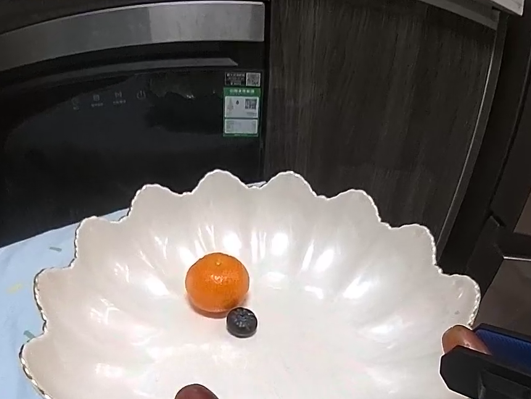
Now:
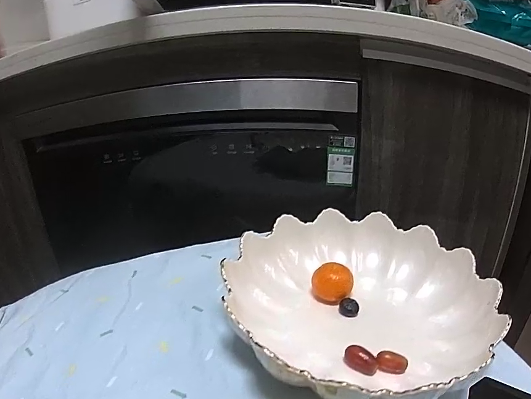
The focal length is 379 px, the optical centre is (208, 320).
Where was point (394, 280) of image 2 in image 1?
[311, 272]
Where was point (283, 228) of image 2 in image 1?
[146, 205]
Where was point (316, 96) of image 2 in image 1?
[211, 22]
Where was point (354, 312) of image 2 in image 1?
[249, 330]
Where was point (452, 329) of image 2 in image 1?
[400, 349]
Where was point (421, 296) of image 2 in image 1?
[351, 296]
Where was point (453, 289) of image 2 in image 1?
[400, 285]
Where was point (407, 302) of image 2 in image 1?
[330, 304]
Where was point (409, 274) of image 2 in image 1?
[334, 263]
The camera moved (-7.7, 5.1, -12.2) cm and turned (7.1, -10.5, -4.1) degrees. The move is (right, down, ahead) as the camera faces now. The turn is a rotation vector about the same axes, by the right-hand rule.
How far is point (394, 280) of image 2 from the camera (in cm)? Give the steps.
Match in image 1: (311, 272)
Lens distortion: too large to triangulate
Depth by eye: about 40.7 cm
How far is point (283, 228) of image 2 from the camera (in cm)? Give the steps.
Match in image 1: (146, 205)
Lens distortion: too large to triangulate
Depth by eye: about 43.0 cm
